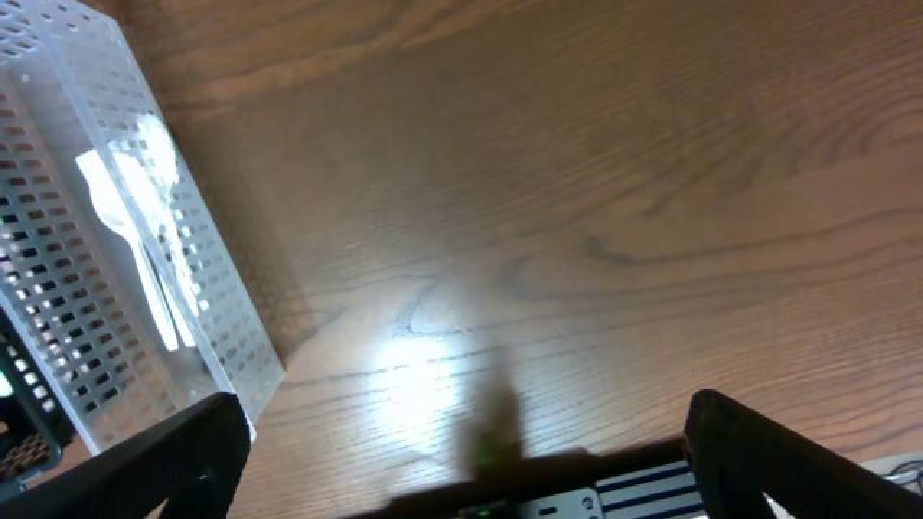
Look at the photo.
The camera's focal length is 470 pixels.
<question>Say whether the arm needs to shift left or right to align with the white basket seen at <78, 107>.</question>
<answer>left</answer>
<question>Still short of the white basket seen at <78, 107> after the jaws advance 100 mm straight ahead?</question>
<answer>yes</answer>
